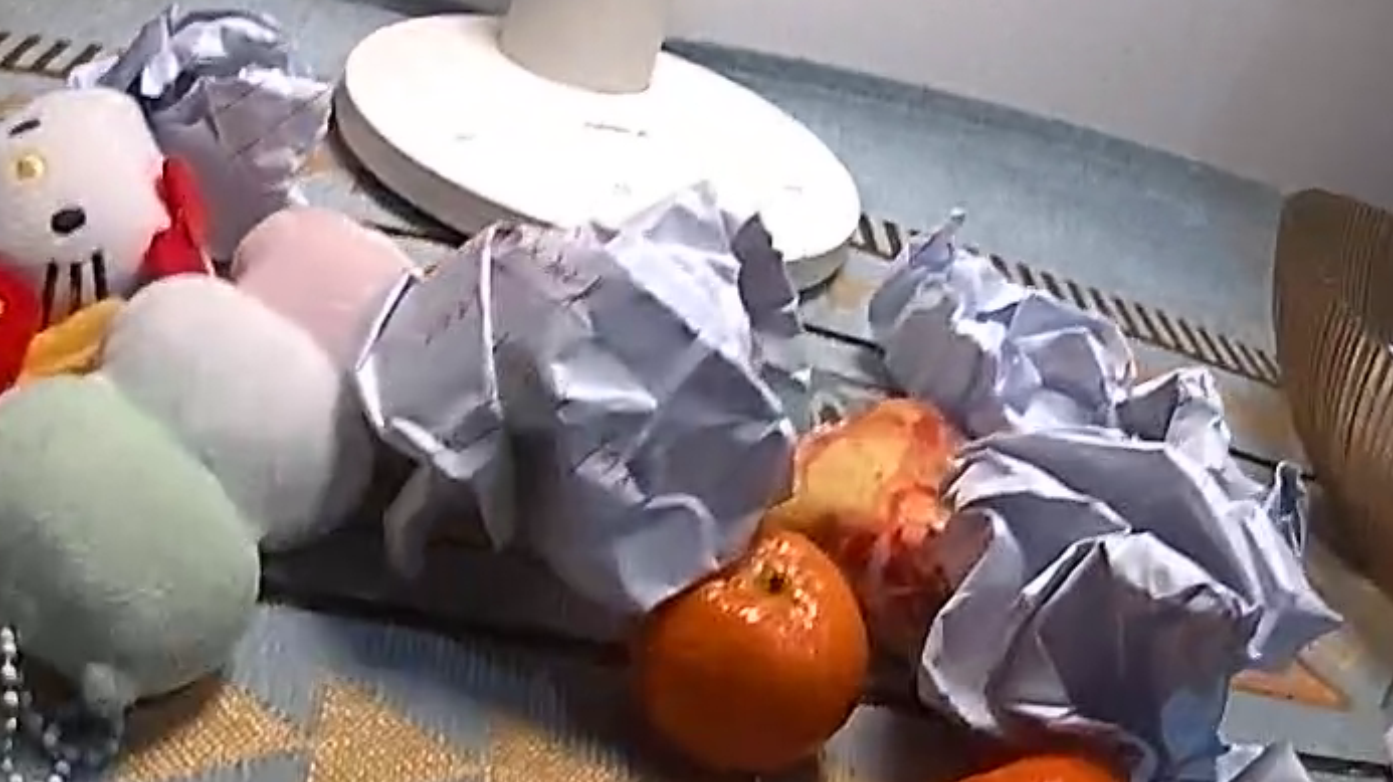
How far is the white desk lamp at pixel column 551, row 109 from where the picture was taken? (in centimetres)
Close to 34.2 cm.
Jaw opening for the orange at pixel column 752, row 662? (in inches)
Probably around 1.5 in.
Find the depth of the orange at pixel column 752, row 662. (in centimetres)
The depth is 18.3 cm.
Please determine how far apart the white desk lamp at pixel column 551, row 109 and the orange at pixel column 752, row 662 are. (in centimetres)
The distance is about 21.7 cm.
